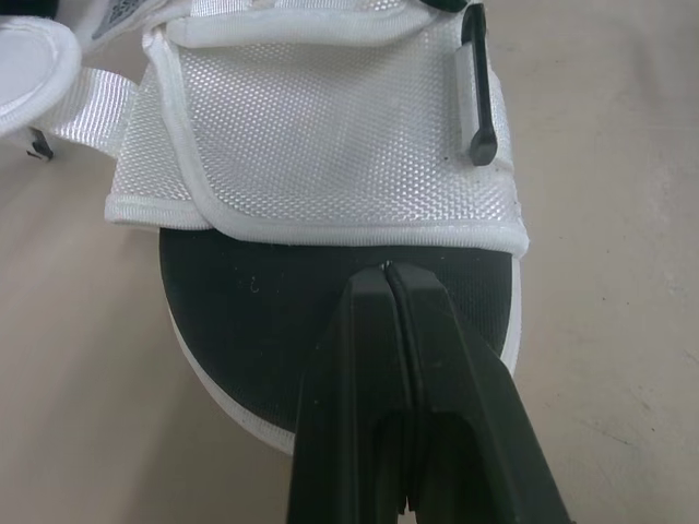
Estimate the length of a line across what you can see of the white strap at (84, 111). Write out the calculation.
Real span ~ 2.3 cm
Endpoints: (74, 141), (100, 70)
Span in the image = sqrt((100 - 74)**2 + (141 - 70)**2) = 76 px
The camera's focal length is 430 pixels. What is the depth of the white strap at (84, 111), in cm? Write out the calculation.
Depth = focal length * real span / span in the image = 430 * 2.3 / 76 = 13.0 cm
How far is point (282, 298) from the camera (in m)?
0.11
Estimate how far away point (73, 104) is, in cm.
12.0
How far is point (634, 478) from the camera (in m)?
0.09
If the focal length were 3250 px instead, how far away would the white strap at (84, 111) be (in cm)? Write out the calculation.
Depth = focal length * real span / span in the image = 3250 * 2.3 / 76 = 98.4 cm
